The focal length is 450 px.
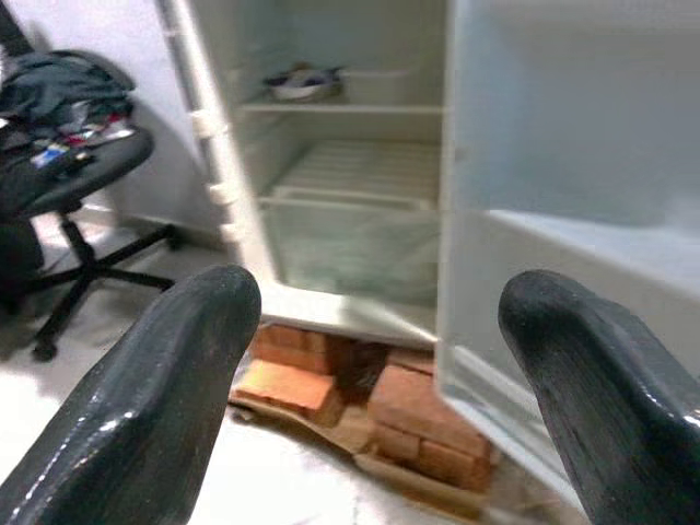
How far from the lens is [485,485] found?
2.631 ft

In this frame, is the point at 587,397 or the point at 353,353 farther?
the point at 353,353

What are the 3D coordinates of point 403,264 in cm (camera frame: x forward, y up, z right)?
(84.5, -0.4, 9.1)

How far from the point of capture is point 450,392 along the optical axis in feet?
2.144

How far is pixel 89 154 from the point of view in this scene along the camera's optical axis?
1055 millimetres

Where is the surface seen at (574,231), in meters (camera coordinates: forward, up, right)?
(0.411, 0.029, 0.204)

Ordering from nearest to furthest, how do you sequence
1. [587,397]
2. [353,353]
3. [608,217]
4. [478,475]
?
[587,397]
[608,217]
[478,475]
[353,353]

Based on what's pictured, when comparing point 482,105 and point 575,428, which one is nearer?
point 575,428

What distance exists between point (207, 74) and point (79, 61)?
733 mm

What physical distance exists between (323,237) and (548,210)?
0.494 metres

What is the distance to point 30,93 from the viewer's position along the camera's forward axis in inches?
40.72

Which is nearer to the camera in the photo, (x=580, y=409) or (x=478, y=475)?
(x=580, y=409)

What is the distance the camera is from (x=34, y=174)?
0.952m

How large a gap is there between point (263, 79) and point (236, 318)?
0.808m

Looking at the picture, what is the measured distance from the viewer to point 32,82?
1.043m

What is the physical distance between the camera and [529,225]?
1.418 feet

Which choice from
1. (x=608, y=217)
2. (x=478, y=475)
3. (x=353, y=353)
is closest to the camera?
(x=608, y=217)

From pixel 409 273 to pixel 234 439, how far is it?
0.505m

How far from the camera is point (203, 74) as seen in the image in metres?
0.667

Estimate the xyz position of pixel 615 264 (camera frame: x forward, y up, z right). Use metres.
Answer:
(0.378, -0.002, 0.222)

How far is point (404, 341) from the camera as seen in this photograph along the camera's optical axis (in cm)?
83.3

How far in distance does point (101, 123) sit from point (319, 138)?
22.98 inches

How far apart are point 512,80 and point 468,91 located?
0.040 meters
